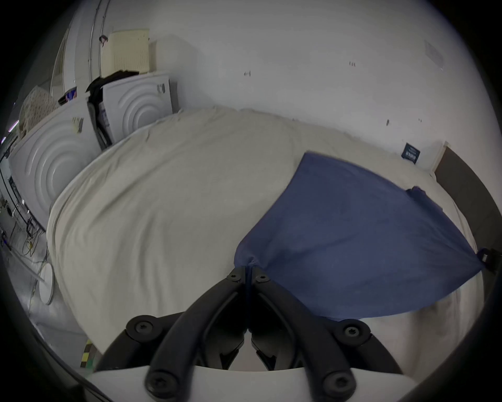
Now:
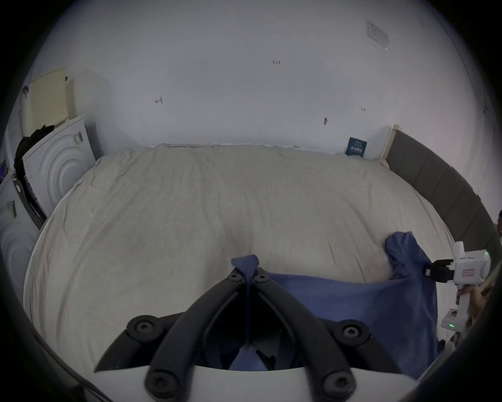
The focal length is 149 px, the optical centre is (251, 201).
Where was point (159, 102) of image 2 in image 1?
[247, 75]
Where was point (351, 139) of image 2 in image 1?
[407, 144]
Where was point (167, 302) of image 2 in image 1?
[274, 188]
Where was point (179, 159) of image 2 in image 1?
[267, 120]
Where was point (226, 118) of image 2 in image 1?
[305, 100]
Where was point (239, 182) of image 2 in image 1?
[322, 142]
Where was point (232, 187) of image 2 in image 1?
[317, 143]
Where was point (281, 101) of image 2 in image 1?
[354, 96]
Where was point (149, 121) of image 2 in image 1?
[235, 89]
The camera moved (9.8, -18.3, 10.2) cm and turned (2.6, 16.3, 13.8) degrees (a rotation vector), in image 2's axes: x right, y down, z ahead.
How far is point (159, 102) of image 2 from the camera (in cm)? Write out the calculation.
Same point in image 1: (247, 75)
Lens distortion: too large to triangulate
Depth by eye ~ 62.3 cm
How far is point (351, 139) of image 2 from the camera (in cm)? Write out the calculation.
Same point in image 1: (407, 144)
Lens distortion: too large to triangulate
Depth by eye ~ 81.6 cm
